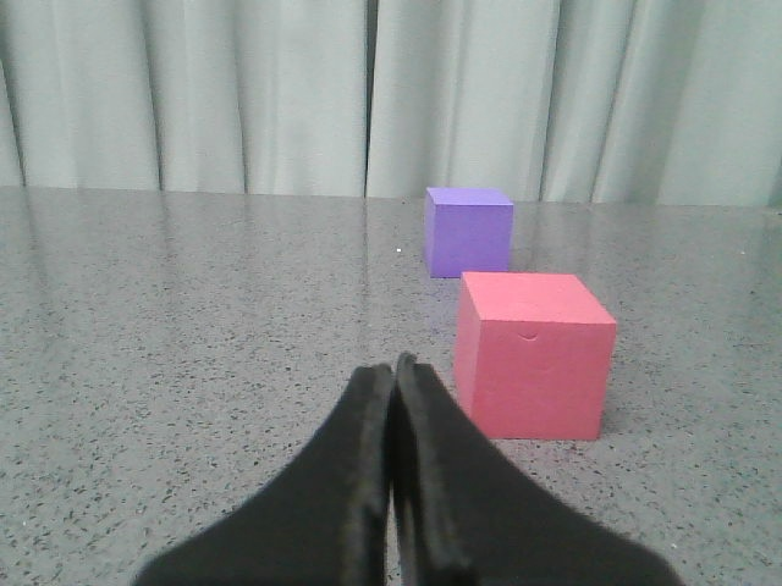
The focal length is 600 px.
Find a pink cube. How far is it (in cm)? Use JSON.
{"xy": [535, 335], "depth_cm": 25.7}
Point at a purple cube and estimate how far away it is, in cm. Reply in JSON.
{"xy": [468, 222], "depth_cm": 45.5}
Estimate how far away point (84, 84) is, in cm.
65.9
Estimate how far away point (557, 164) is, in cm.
72.6
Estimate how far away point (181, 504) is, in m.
0.23
